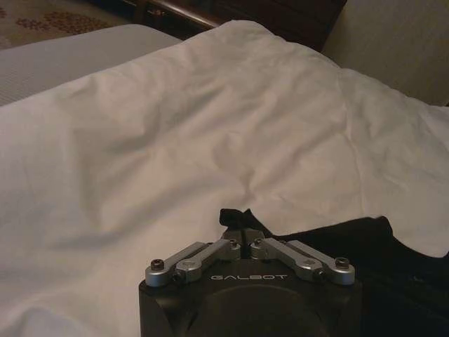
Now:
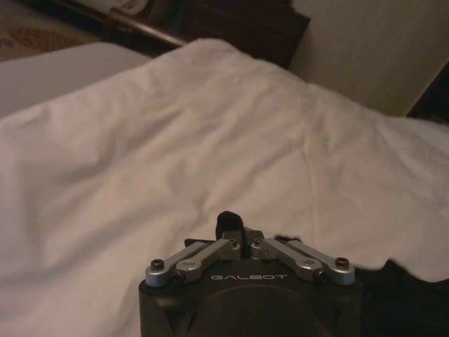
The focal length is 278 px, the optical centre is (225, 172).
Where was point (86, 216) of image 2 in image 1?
[136, 187]
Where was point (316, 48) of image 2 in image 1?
[349, 32]
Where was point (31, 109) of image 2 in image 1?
[80, 79]
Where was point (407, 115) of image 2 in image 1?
[447, 104]
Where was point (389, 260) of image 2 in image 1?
[445, 251]
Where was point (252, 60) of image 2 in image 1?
[286, 43]
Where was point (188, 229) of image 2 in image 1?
[236, 205]
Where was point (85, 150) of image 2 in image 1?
[132, 122]
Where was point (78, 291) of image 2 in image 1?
[134, 259]
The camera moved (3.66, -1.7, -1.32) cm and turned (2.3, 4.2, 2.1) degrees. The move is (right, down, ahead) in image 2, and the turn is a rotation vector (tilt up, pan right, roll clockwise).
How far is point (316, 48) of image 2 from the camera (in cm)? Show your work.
Same point in image 1: (349, 32)
Lens distortion: small
Corrected for the turn = (349, 32) rotated by (-2.3, -4.2, -2.1) degrees = (319, 46)
Disparity in x = 319 − 316 = 3 px, too small to triangulate
Depth by eye ≈ 298.8 cm
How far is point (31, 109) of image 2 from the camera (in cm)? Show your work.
Same point in image 1: (80, 79)
Lens distortion: small
Corrected for the turn = (80, 79) rotated by (-2.3, -4.2, -2.1) degrees = (52, 93)
Disparity in x = 52 − 31 = 21 px
Pixels from centre = 52 − 225 = -173 px
Depth = (focal length × move right − pixels from centre × move ahead) ÷ disparity = (278 × 3.66 − (-173) × (-1.32)) ÷ 21 = (1017.48 − 228.36) ÷ 21 = 789.12 ÷ 21 = 37.6 cm
